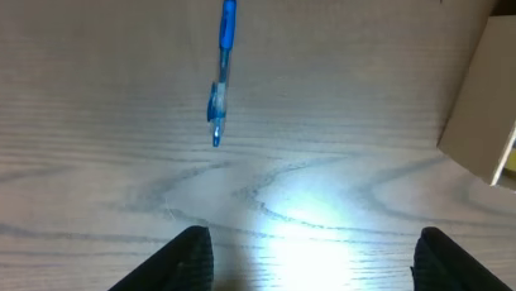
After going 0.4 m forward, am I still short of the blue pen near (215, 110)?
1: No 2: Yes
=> 1
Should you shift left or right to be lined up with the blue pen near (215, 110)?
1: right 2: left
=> 2
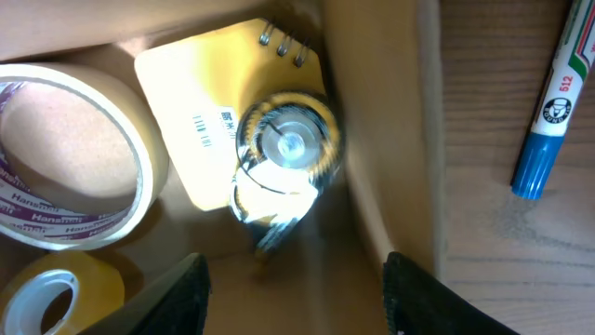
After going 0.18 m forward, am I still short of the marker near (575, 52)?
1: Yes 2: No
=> 2
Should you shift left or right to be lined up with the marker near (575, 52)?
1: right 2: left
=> 1
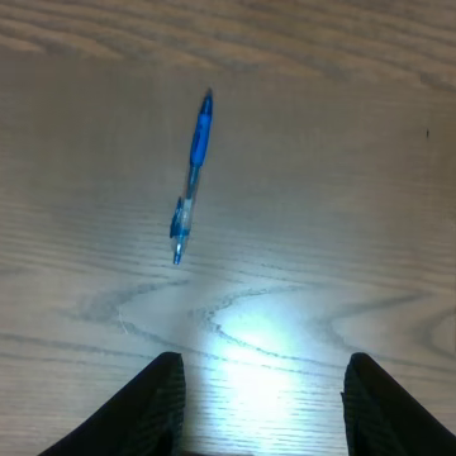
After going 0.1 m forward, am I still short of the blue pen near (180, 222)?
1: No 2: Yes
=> 2
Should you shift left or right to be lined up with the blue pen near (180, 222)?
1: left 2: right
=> 1
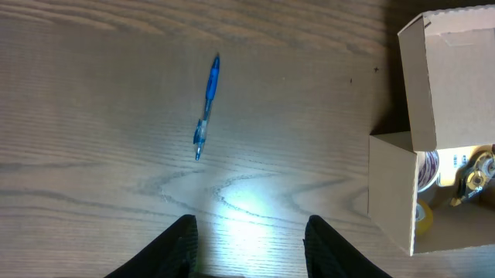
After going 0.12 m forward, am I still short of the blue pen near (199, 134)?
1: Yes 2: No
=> 1
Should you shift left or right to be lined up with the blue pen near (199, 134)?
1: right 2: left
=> 2
